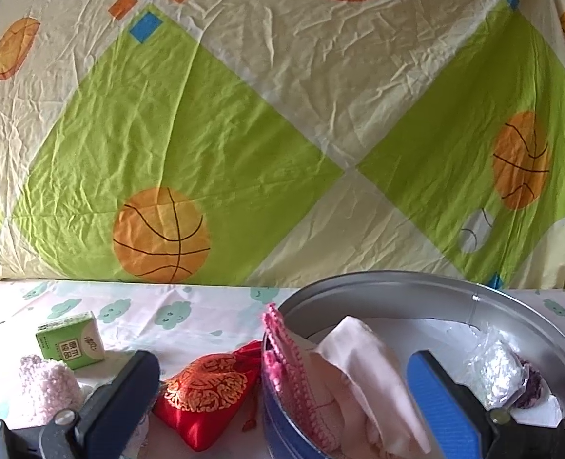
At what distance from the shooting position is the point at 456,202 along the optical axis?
0.383 m

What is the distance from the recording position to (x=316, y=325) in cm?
29.1

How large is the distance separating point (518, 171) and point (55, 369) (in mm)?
595

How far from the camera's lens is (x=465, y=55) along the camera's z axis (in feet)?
1.004

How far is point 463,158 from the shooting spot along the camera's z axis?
367 millimetres

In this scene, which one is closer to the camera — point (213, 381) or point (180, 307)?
point (213, 381)

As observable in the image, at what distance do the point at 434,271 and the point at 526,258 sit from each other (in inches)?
7.68

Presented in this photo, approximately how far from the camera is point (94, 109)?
1.071 feet

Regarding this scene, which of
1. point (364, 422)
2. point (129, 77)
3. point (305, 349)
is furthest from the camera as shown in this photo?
point (129, 77)

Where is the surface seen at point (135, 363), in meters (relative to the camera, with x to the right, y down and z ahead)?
(-0.051, 0.044, 0.085)

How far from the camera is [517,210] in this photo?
371 millimetres

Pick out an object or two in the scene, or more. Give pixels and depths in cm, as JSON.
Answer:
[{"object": "pink cloth", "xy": [364, 389], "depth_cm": 15.4}, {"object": "red pouch", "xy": [206, 396], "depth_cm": 17.7}]

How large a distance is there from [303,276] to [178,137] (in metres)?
0.256

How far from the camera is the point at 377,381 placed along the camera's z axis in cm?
15.8

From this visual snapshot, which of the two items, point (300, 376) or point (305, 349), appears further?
point (305, 349)

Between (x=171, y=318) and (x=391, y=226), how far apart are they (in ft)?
1.044

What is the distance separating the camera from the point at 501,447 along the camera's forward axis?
44mm

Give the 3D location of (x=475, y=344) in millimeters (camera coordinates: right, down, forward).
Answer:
(212, 117, 257)
